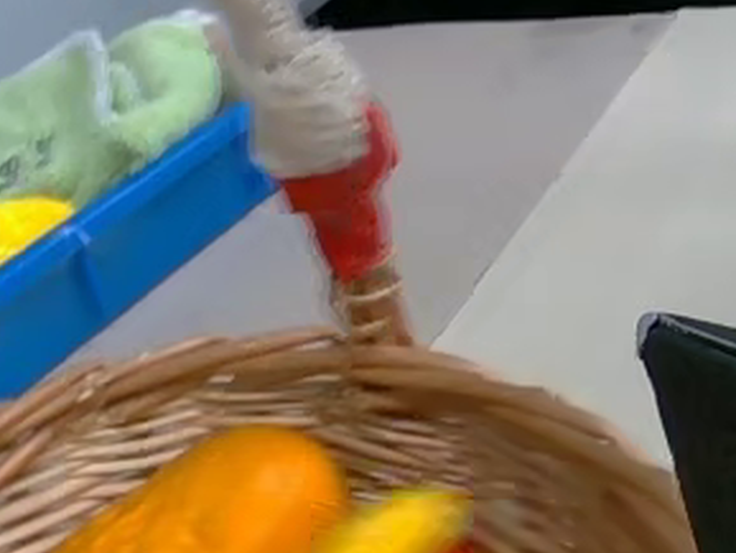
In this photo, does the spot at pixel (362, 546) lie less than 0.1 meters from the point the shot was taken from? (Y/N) N
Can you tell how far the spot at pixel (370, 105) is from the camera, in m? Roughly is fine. Close to 0.19 meters.
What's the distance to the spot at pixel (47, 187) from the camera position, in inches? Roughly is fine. Approximately 19 inches.
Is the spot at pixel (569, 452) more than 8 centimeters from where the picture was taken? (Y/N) Y
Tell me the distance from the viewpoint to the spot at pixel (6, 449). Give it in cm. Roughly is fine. Approximately 23 centimeters.
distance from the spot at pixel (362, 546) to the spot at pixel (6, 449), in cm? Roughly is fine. About 10 centimeters apart.
